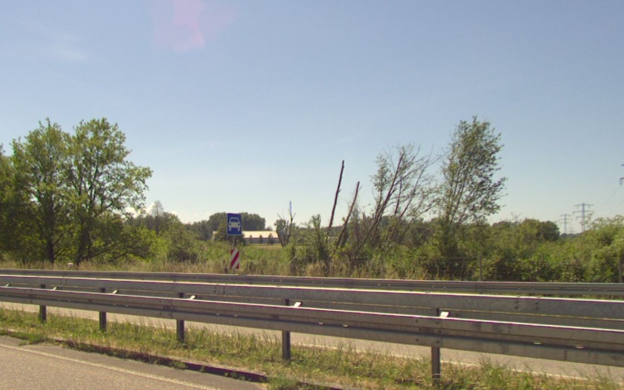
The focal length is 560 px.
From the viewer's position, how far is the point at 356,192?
29814mm

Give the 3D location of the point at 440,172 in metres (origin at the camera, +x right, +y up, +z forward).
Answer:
(6.50, 1.04, 30.54)

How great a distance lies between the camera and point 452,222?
28555 millimetres

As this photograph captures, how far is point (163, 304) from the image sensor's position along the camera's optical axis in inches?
318

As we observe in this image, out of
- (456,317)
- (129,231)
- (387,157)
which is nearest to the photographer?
(456,317)

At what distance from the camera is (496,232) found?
29.2m

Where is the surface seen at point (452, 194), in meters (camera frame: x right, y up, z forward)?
(6.61, -0.03, 28.36)

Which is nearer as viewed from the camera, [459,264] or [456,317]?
[456,317]

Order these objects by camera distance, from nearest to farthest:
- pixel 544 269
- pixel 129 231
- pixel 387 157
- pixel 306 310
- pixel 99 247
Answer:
pixel 306 310 < pixel 544 269 < pixel 387 157 < pixel 129 231 < pixel 99 247

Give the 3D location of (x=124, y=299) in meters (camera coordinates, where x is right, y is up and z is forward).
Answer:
(-2.98, -1.61, 8.50)

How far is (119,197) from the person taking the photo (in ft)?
151

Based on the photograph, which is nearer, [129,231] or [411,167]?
[411,167]

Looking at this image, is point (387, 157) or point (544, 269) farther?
point (387, 157)

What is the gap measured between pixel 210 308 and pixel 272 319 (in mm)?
1059

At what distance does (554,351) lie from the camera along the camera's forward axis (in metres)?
5.33

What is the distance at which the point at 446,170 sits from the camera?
91.7 ft

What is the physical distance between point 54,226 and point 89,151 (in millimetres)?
6291

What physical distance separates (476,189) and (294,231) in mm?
9630

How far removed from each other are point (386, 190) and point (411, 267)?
345 inches

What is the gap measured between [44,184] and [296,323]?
1870 inches

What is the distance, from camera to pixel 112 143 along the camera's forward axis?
46.0 metres

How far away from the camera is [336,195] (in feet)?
102

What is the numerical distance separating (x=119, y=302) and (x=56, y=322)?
2972 millimetres
